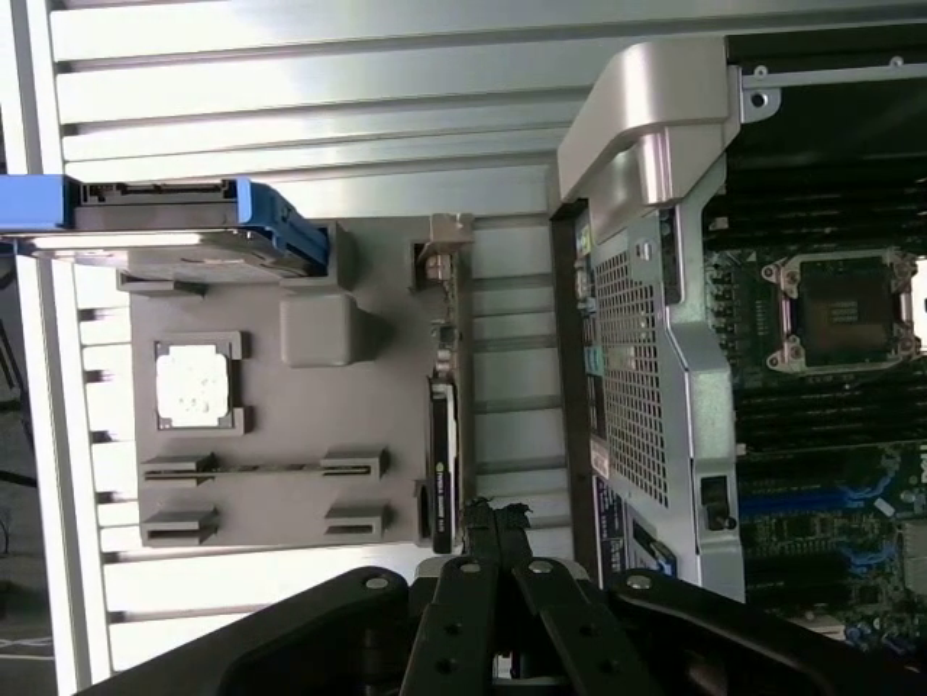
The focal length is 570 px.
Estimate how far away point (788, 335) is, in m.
0.35
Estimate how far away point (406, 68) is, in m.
0.36
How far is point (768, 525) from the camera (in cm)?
35.7
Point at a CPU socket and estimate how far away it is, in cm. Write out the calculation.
Location: (845, 300)
Endpoints: (779, 316), (911, 307)
Apparent span = √((911 − 779)² + (316 − 307)²) = 132 px
Physical span ≈ 8.2 cm
Distance from the camera = focal length × physical span ÷ apparent span = 570 × 8.2 ÷ 132 = 35.4 cm
